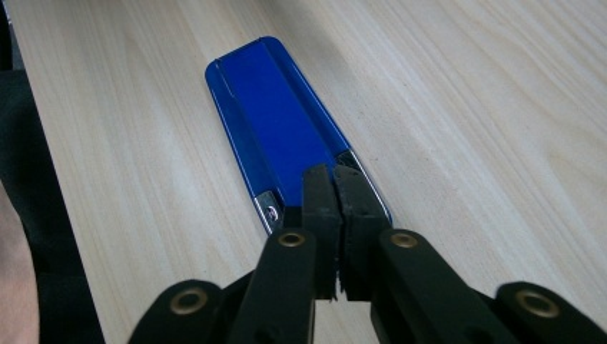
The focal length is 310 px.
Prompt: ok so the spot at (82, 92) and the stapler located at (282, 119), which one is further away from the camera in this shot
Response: The spot at (82, 92)

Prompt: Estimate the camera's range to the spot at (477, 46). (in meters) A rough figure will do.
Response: 0.18 m

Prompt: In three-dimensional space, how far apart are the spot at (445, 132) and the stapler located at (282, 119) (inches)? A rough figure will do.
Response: 3 in

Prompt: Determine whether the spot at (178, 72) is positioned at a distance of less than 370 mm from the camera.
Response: Yes

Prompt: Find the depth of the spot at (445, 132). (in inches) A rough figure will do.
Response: 7 in

